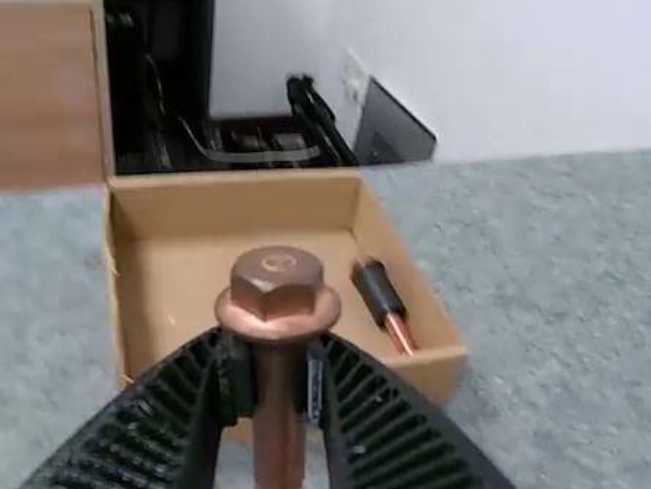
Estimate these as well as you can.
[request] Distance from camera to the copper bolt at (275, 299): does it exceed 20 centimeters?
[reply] No
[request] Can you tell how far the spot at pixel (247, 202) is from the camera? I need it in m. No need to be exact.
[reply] 0.40
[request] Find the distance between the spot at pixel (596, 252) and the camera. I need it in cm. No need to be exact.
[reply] 44
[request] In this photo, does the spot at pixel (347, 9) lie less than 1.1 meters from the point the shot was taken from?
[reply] No
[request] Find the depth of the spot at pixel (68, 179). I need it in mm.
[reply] 1240
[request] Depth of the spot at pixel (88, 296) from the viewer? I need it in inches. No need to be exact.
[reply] 15
